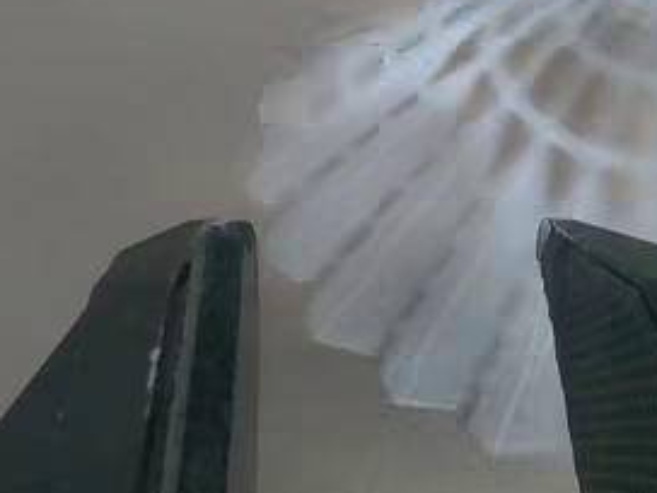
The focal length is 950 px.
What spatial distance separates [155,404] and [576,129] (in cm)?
7.4

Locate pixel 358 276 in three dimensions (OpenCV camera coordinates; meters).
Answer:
(0.003, 0.003, 0.109)

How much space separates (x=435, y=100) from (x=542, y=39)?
0.059 feet

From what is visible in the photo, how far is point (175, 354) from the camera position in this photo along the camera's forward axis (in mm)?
71

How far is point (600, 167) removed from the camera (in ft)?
0.398

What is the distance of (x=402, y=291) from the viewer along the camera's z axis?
10.8 cm

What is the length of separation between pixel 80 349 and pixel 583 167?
7.3 cm

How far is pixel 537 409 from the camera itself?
0.105 metres

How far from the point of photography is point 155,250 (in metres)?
0.083

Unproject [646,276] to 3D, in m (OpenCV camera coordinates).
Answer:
(0.026, 0.002, 0.079)

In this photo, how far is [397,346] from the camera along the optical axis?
0.105m

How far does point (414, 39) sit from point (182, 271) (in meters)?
0.055

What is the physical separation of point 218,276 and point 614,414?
0.034 metres

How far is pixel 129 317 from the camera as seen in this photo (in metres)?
0.073

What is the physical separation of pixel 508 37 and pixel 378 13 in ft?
0.058

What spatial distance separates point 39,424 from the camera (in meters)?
0.065

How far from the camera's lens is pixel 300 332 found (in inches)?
4.08

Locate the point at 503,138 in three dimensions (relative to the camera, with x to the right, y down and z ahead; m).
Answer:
(0.022, -0.014, 0.118)
